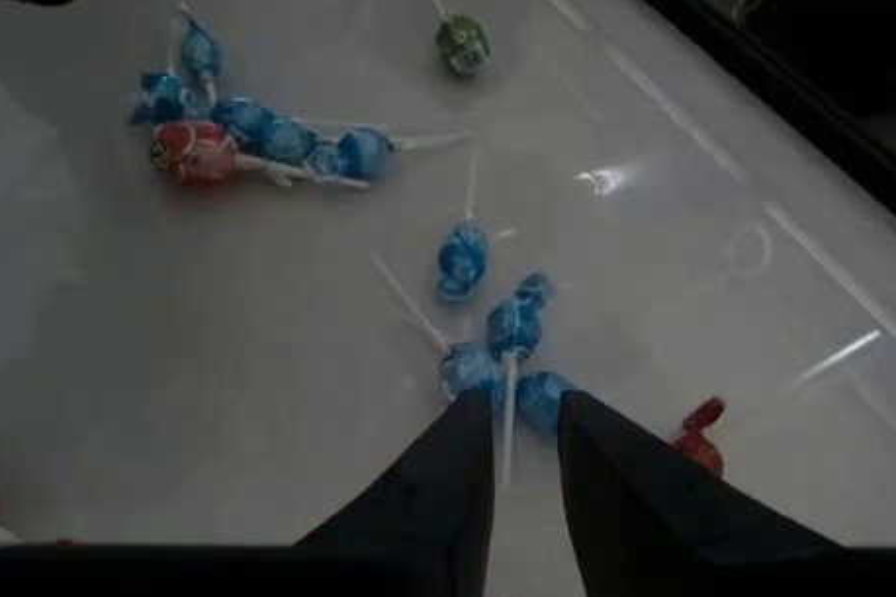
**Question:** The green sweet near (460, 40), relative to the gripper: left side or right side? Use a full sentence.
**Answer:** Relative to the gripper, the green sweet near (460, 40) is on the left.

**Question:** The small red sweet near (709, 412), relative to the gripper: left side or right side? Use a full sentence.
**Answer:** Relative to the gripper, the small red sweet near (709, 412) is on the right.

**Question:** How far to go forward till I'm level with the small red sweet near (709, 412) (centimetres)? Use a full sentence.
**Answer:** Counting only the direction the gripper points, the small red sweet near (709, 412) is ahead of the jaw tips by 10.3 cm.

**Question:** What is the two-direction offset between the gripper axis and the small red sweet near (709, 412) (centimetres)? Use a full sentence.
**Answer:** The in-plane displacement from the gripper axis to the small red sweet near (709, 412) amounts to 7.5 cm to the right and 5.9 cm down.

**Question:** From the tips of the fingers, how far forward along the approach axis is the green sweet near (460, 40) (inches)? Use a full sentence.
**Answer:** The green sweet near (460, 40) lies ahead of the gripper tips, along the gripper axis, by 10.5 in.

